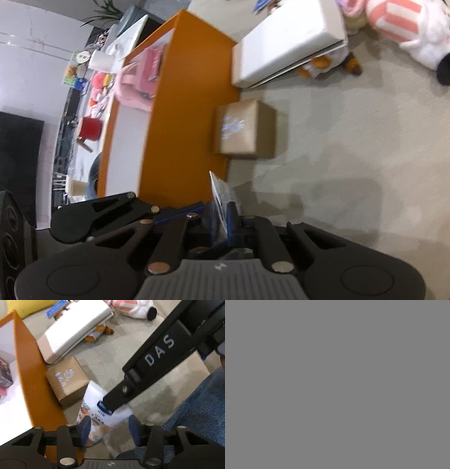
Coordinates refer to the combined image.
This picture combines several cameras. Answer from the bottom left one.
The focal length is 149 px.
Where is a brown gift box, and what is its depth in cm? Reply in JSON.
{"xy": [67, 380], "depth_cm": 22.5}
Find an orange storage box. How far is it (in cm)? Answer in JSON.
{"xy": [31, 378], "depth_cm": 17.5}
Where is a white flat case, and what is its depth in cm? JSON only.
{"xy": [75, 327], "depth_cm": 25.1}
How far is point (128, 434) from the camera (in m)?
0.24
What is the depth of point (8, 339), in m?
0.23
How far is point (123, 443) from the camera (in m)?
0.23
